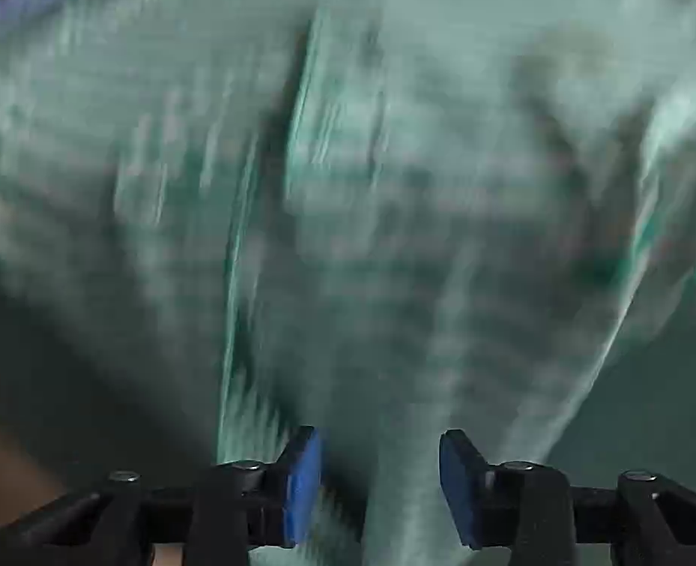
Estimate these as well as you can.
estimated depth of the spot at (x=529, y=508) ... 7.5 centimeters
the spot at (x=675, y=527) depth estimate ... 6.8 centimeters
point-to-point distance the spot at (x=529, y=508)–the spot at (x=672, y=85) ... 25.5 centimeters
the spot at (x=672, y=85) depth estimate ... 23.9 centimeters
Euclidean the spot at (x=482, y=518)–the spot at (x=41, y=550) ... 7.1 centimeters
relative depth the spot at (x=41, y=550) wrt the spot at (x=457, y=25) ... -22.4 centimeters
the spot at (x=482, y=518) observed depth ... 8.9 centimeters
